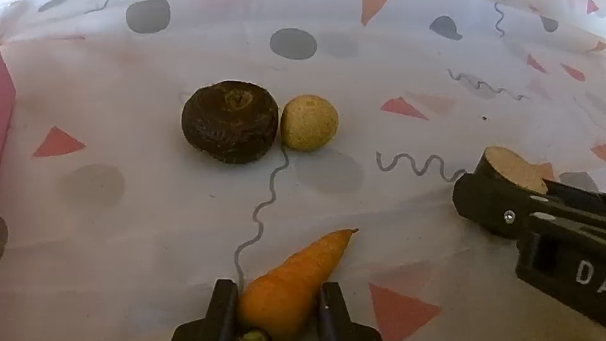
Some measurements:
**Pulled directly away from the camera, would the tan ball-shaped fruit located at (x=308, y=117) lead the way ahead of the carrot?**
yes

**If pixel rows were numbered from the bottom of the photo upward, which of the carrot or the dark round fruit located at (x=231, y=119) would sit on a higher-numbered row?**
the dark round fruit

